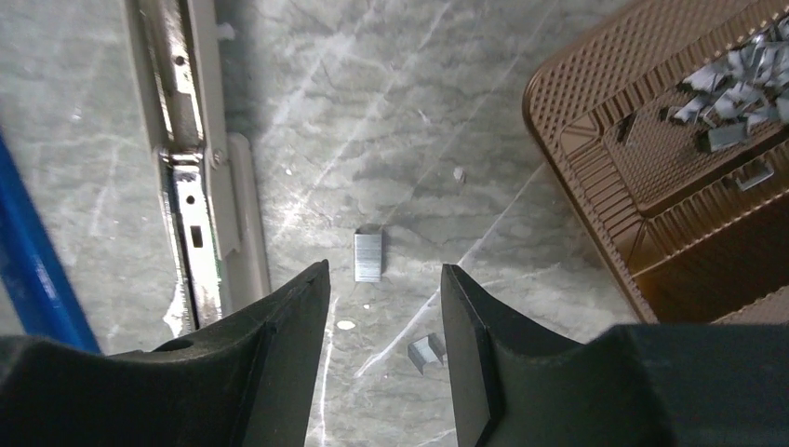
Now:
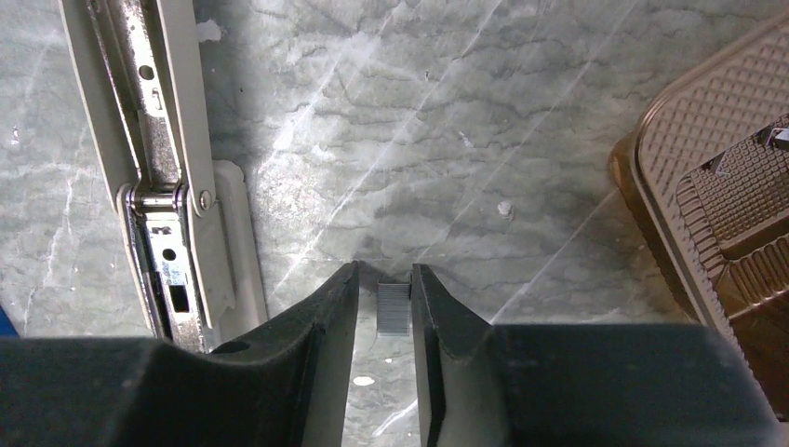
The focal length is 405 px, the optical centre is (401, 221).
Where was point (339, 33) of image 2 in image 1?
[323, 33]
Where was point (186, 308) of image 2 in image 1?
[201, 245]
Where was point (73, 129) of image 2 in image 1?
[121, 107]
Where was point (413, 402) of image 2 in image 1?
[389, 347]
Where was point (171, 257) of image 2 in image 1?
[192, 202]
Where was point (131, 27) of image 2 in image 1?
[171, 27]
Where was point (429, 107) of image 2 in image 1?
[394, 90]
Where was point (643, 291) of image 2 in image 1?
[578, 247]
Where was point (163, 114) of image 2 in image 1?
[190, 91]
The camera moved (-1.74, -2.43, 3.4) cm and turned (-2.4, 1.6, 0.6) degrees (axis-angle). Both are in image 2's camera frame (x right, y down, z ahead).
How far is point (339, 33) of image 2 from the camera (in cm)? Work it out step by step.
Same point in image 1: (323, 33)
Lens distortion: small
Corrected for the turn = (323, 33) rotated by (2.4, -1.6, -0.6) degrees = (307, 12)
Disparity in x = 307 - 339 = -32 px
Pixels from centre = 307 - 401 = -94 px
Depth = (focal length * move right - pixels from centre * move ahead) / disparity = (405 * (-1.74) - (-94) * 3.4) / (-32) = (-704.7 - (-319.6)) / (-32) = -385.1 / (-32) = 12.0 cm
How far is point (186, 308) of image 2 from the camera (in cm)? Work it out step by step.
Same point in image 1: (201, 245)
Lens distortion: small
Corrected for the turn = (201, 245) rotated by (2.4, -1.6, -0.6) degrees = (187, 230)
Disparity in y = 230 - 308 = -78 px
Pixels from centre = 230 - 221 = 9 px
Depth = (focal length * move down - pixels from centre * move ahead) / disparity = (405 * (-2.43) - 9 * 3.4) / (-78) = (-984.15 - 30.6) / (-78) = -1014.75 / (-78) = 13.0 cm
